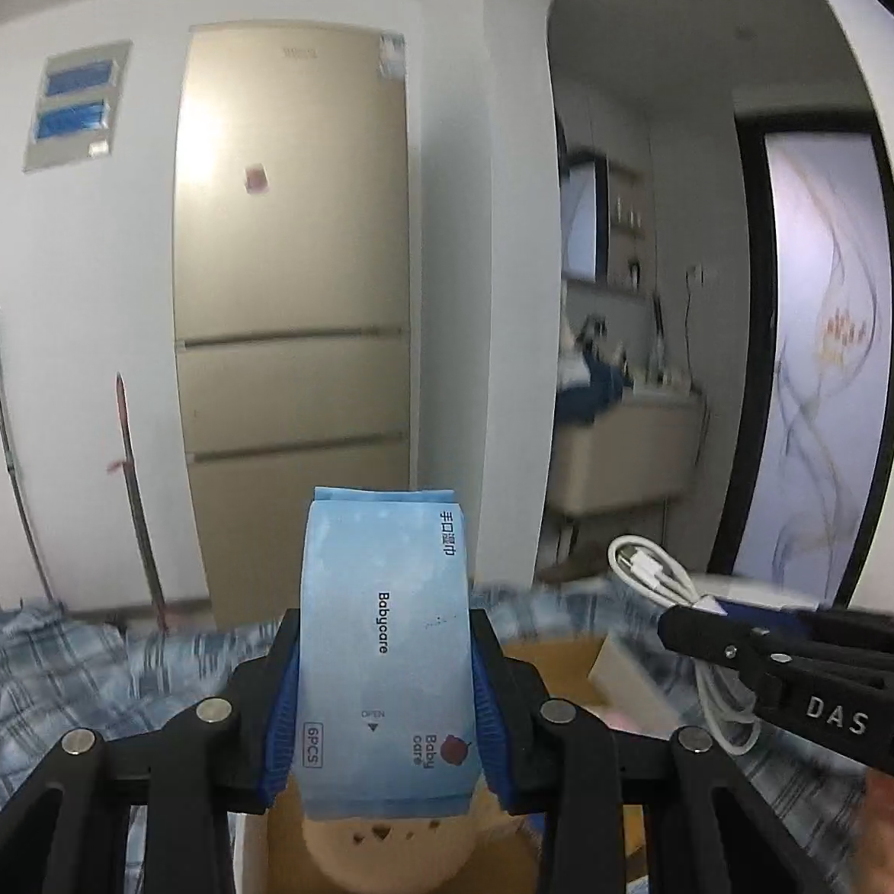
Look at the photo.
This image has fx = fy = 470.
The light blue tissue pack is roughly 39 millimetres across.
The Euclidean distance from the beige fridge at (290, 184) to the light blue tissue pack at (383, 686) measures 1029 millimetres.
